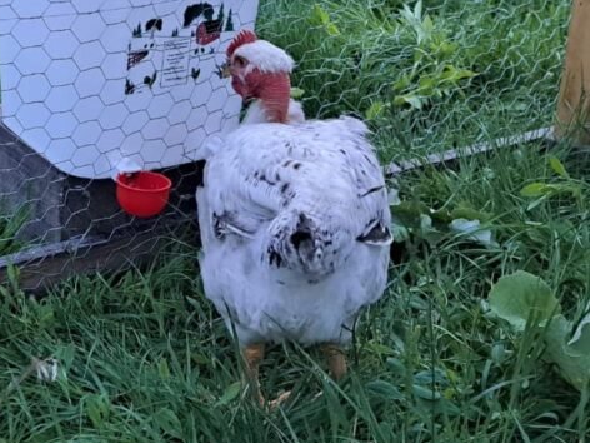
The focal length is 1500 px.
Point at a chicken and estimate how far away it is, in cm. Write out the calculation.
Pixel: (290, 217)
Endpoints: (268, 41), (285, 397)
Span in pixels = √((285 - 268)² + (397 - 41)²) = 356 px
Physical span ≈ 34.7 cm
Distance from the camera = focal length · physical span / span in pixels = 1500 · 34.7 / 356 = 146.2 cm
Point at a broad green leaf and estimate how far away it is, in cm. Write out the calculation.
Pixel: (523, 299)
Endpoints: (489, 294), (558, 305)
Span in pixels = √((558 - 489)² + (305 - 294)²) = 70 px
Physical span ≈ 7.1 cm
Distance from the camera = focal length · physical span / span in pixels = 1500 · 7.1 / 70 = 152.1 cm
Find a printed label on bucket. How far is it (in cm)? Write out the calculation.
Pixel: (178, 48)
Endpoints: (125, 80), (233, 14)
Span in pixels = √((233 - 125)² + (80 - 14)²) = 127 px
Physical span ≈ 14.3 cm
Distance from the camera = focal length · physical span / span in pixels = 1500 · 14.3 / 127 = 168.9 cm
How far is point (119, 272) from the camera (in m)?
1.717
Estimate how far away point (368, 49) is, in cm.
214.8
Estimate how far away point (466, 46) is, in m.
2.197
